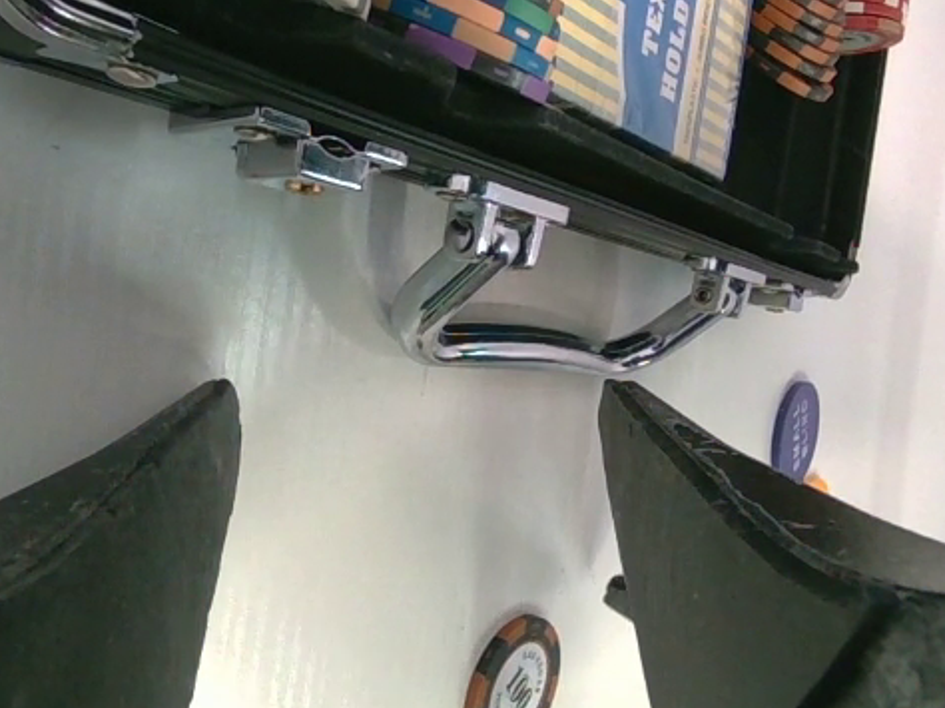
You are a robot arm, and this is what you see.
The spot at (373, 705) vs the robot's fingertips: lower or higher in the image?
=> lower
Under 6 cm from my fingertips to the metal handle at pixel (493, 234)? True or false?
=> true
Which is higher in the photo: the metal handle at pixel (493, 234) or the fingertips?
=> the metal handle at pixel (493, 234)
